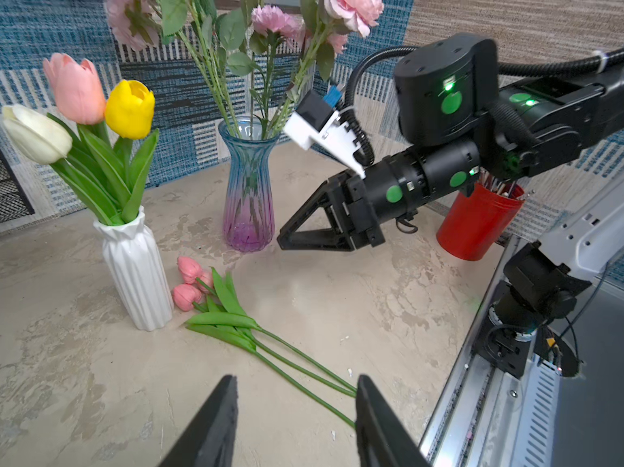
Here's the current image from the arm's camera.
Q1. If something struck the white vase on its right as seen in the photo, would the white vase move toward the middle or the edge of the frame?
(A) the middle (B) the edge
A1. (B) the edge

Q2. Someone sharing the camera's viewpoint is told to glance toward the white vase. With 12 o'clock straight ahead, should they glance nearer 3 o'clock or 9 o'clock?
(A) 9 o'clock (B) 3 o'clock
A2. (A) 9 o'clock

Q3. Which way should the gripper drift, right or left, to steer clear of the yellow tulip @ (x=129, y=113)?
(A) left (B) right
A3. (B) right

Q4. Tapping the bloom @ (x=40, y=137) on its left edge sends it which way, away from the centre or toward the centre of the image?
(A) toward the centre (B) away from the centre
A4. (A) toward the centre

Q5. If the pink tulip @ (x=75, y=83) gets picked up only if it is not farther from the camera than the white vase, does the pink tulip @ (x=75, y=83) get picked up?
(A) no (B) yes
A5. (B) yes

Q6. Would the bloom lead if the white vase and the bloom got reeled in toward the camera together?
(A) no (B) yes
A6. (B) yes

